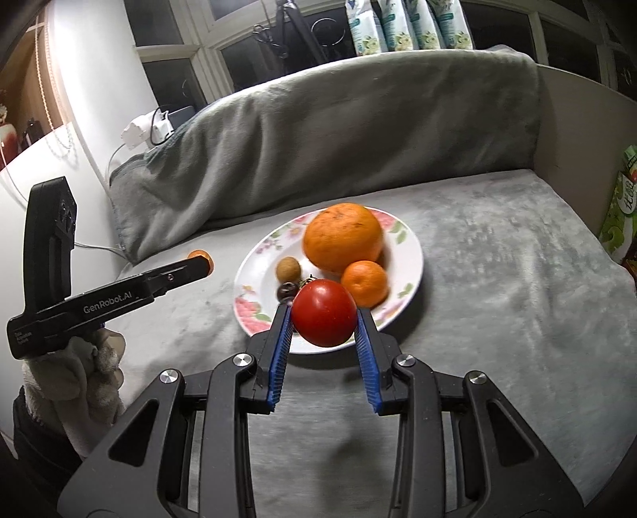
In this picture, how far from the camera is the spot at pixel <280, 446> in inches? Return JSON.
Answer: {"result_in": 5.1}
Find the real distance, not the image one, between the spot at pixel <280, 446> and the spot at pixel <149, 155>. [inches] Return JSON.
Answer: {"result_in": 16.8}
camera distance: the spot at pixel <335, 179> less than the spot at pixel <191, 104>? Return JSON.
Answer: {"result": true}
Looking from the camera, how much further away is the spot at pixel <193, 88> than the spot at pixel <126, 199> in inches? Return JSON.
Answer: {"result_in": 16.2}
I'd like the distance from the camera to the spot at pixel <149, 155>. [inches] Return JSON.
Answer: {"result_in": 12.1}
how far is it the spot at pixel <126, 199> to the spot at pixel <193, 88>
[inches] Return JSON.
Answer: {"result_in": 29.6}
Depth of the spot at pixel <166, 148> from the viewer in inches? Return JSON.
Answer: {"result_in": 12.0}
